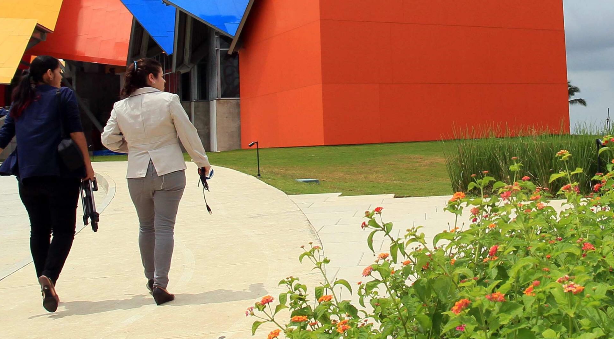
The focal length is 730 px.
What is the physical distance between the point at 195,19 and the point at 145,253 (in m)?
29.5

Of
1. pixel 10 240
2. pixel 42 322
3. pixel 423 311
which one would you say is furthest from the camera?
pixel 10 240

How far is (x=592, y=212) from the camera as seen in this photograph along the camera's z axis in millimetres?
3519

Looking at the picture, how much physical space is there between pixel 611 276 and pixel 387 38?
2476 centimetres

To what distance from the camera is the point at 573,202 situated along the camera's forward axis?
10.8ft

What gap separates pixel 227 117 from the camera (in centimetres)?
3322

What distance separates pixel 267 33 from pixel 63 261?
1004 inches

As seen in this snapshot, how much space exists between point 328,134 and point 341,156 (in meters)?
4.95

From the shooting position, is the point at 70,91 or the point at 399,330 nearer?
the point at 399,330

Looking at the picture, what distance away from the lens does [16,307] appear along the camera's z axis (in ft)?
17.8

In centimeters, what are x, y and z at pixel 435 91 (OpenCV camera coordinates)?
(481, -291, 2688)

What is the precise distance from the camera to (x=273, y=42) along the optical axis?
29.5m

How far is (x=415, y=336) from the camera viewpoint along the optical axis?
2.18m

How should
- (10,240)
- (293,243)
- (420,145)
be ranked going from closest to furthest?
1. (293,243)
2. (10,240)
3. (420,145)

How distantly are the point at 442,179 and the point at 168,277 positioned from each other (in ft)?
29.6

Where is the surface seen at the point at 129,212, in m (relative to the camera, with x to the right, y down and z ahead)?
(-2.34, 0.57, 10.31)

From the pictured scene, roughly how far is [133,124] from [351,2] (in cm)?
2209

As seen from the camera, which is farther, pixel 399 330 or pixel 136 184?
pixel 136 184

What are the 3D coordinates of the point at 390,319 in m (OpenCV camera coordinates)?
(0.26, 0.46, 2.28)

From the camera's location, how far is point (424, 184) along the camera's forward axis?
42.2 ft

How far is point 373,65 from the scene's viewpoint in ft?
86.7

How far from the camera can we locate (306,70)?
27.0 m
